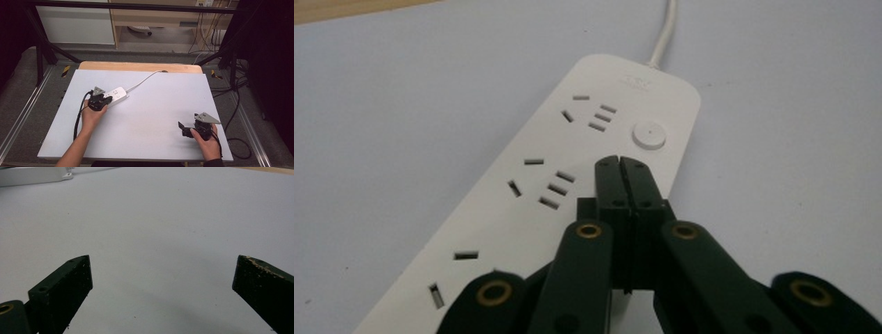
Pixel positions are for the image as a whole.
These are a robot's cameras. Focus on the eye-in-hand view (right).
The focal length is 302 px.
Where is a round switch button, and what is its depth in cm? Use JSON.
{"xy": [648, 134], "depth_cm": 12.9}
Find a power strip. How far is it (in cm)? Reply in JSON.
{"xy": [571, 173], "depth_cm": 11.8}
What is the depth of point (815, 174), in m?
0.16
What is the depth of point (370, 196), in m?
0.14
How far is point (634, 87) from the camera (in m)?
0.15
